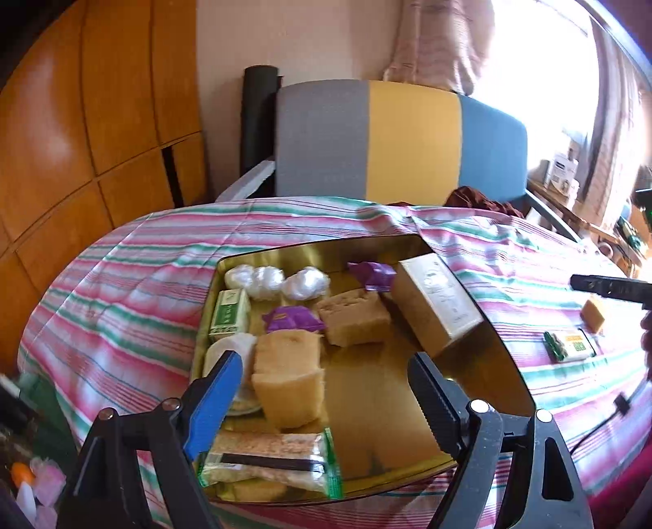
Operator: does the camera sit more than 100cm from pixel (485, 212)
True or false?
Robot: False.
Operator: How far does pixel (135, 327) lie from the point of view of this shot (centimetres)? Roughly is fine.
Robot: Looks like 28cm.
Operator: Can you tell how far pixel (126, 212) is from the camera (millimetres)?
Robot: Approximately 692mm.
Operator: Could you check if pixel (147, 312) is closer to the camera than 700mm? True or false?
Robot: True.
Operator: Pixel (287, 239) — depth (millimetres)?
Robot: I'd estimate 424mm.
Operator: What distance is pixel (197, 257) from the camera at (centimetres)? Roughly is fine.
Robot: Close to 40cm.
